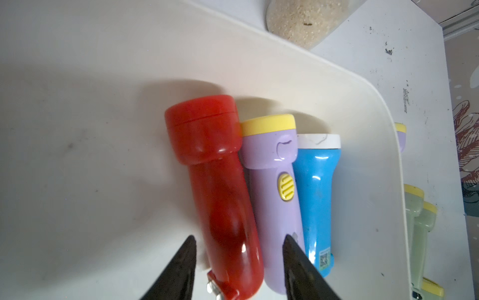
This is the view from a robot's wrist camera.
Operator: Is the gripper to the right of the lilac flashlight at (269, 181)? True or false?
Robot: False.
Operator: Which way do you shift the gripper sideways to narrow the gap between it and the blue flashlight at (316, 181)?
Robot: right
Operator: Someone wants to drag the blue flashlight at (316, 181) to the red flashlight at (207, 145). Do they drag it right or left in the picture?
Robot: left
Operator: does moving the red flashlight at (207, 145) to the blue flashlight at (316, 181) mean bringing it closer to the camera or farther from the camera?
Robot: farther
